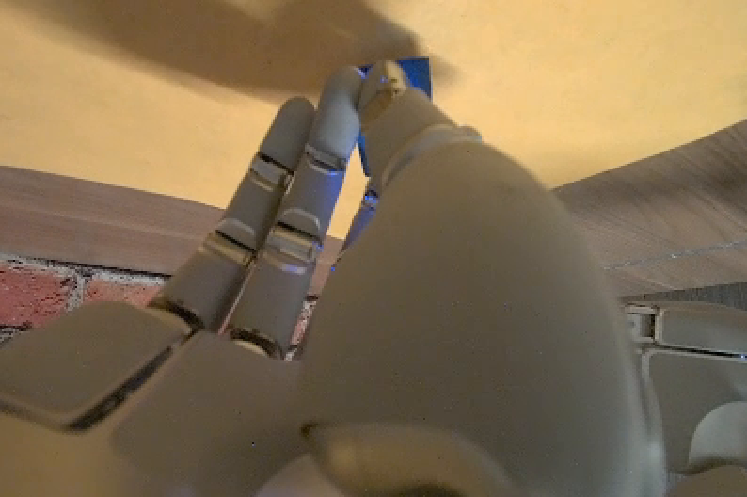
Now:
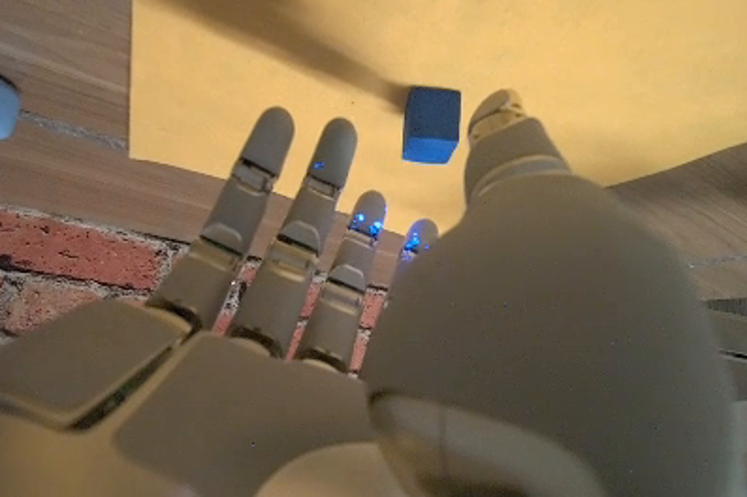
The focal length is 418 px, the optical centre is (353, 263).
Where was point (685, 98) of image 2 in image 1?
[732, 39]
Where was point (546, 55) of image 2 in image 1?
out of view
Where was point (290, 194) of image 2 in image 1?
[212, 202]
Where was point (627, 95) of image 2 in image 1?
[655, 35]
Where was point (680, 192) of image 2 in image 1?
[685, 175]
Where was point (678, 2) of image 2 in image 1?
out of view
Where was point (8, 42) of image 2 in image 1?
out of view
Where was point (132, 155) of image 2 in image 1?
out of view
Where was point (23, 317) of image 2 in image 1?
out of view
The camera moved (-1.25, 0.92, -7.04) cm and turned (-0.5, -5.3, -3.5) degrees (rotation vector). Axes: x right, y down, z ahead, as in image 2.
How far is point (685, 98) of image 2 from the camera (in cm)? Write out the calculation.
Match in image 1: (732, 39)
Lens distortion: small, but non-square pixels can throw off triangulation
Estimated depth ≈ 20.1 cm
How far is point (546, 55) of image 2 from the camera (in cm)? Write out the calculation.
Match in image 1: out of view, so can't triangulate
Estimated depth ≈ 18.3 cm
